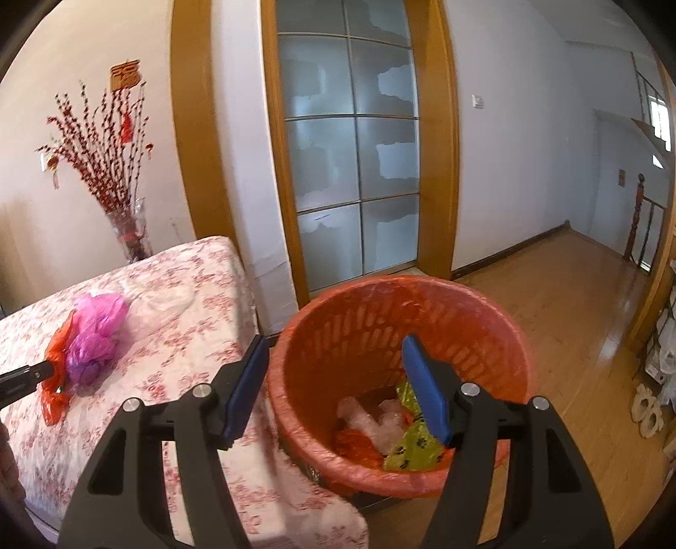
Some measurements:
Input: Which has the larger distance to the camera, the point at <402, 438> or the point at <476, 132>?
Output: point at <476, 132>
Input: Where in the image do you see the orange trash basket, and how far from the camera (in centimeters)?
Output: <499, 321>, 26.5 cm
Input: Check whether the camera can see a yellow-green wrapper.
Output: Yep
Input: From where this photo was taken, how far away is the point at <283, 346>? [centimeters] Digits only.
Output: 26.4
